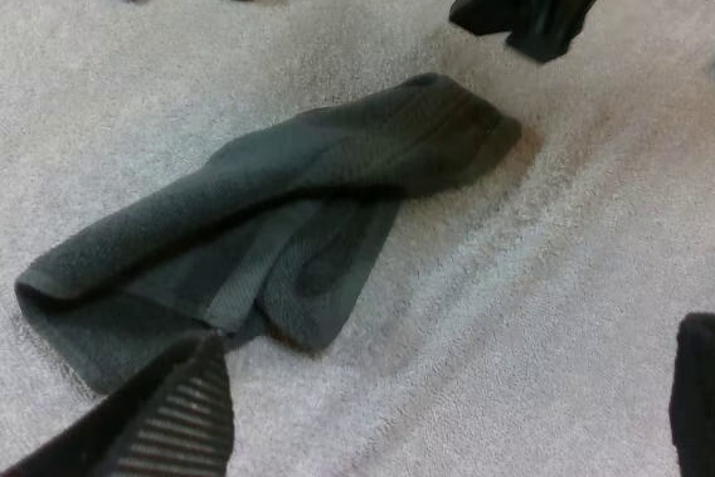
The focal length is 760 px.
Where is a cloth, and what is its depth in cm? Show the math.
Position in the image: (264, 241)
Edges: (73, 366), (499, 113)
Apparent size = sqrt((499 - 73)^2 + (366 - 113)^2) = 495 px
Physical size: about 29.7 cm
Depth = focal length * physical size / apparent size = 760 * 29.7 / 495 = 45.6 cm
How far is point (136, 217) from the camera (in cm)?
39.9
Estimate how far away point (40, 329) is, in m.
0.381
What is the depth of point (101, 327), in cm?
38.4
